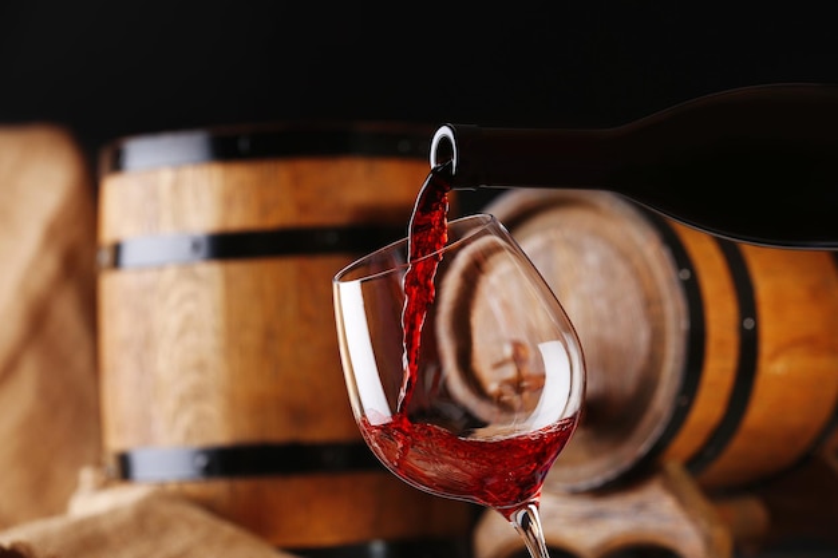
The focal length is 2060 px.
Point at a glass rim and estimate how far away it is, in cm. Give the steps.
Location: (387, 248)
Endpoints: (332, 281), (497, 218)
Size in pixels = √((497 - 332)² + (281 - 218)²) = 177 px
True size ≈ 6.7 cm
Distance from the camera = focal length · true size / size in pixels = 2060 · 6.7 / 177 = 78.0 cm
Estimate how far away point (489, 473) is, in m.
0.771
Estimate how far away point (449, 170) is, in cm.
72.6
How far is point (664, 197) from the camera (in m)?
0.766
